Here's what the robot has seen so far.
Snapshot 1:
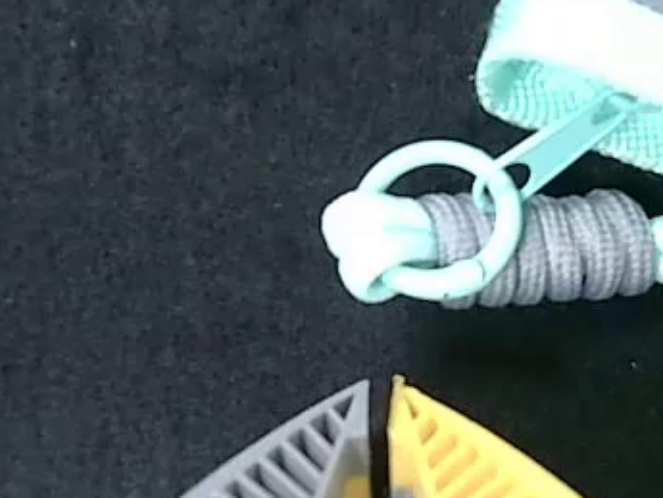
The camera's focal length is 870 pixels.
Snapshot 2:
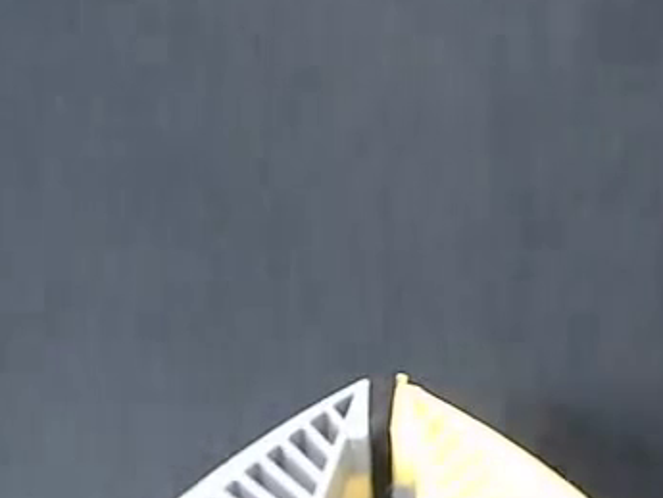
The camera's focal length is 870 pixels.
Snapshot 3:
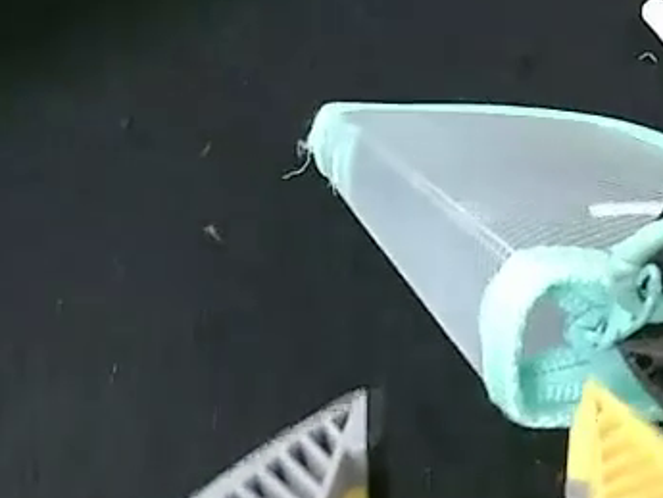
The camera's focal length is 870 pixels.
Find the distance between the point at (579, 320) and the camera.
6.0 in from the camera.
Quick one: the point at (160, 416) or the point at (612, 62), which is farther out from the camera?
The point at (612, 62), by depth.
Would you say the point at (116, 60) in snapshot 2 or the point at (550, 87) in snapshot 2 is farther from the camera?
The farther one is the point at (116, 60) in snapshot 2.
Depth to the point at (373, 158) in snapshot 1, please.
Estimated at 5.6 in.
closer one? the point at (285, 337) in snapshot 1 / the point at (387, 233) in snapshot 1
The point at (387, 233) in snapshot 1 is the nearer one.
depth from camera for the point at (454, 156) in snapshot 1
Looks like 4.9 in.
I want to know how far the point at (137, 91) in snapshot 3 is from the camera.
15.3 in, roughly.
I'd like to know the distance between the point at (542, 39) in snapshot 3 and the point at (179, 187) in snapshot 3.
About 6.6 in apart.
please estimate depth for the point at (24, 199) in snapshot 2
The camera is 7.5 in from the point at (24, 199) in snapshot 2.
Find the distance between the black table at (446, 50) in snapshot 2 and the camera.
About 6.8 in.
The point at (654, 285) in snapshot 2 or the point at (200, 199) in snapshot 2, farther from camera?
The point at (200, 199) in snapshot 2.
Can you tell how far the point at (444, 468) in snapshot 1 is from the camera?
Close to 4.2 in.
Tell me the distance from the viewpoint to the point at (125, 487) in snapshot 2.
About 6.6 in from the camera.
